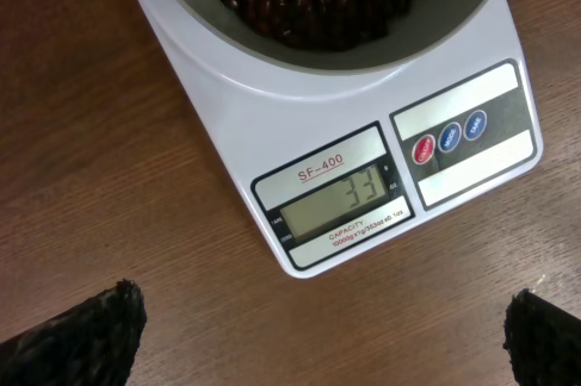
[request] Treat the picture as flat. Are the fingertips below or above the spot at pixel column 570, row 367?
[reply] above
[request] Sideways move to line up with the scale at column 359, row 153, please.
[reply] 14 mm to the right
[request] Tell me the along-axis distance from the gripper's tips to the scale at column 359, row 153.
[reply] 103 mm
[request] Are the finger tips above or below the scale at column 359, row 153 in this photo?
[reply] below
